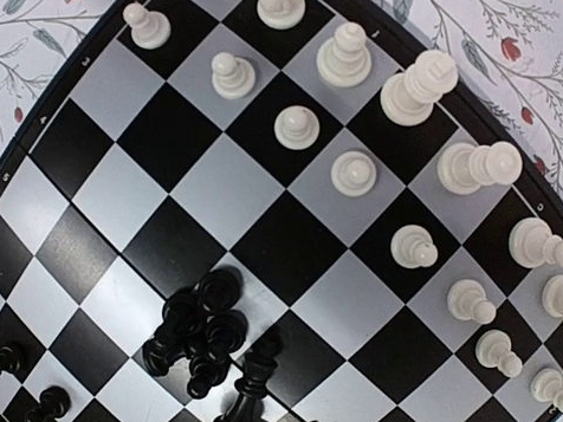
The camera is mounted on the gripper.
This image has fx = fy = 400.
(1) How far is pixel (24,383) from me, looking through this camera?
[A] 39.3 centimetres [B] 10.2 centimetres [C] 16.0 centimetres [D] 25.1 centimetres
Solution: [C] 16.0 centimetres
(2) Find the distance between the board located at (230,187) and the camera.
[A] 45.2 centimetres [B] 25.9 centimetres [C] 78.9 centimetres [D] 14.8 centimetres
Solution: [D] 14.8 centimetres
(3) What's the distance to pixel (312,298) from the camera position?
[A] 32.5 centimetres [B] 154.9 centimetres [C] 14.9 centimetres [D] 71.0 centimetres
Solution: [C] 14.9 centimetres
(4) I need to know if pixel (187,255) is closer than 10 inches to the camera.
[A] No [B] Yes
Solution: [B] Yes
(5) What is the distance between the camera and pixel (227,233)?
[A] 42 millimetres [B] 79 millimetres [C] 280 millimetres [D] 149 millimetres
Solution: [D] 149 millimetres
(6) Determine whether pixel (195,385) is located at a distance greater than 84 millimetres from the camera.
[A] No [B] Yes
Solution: [B] Yes
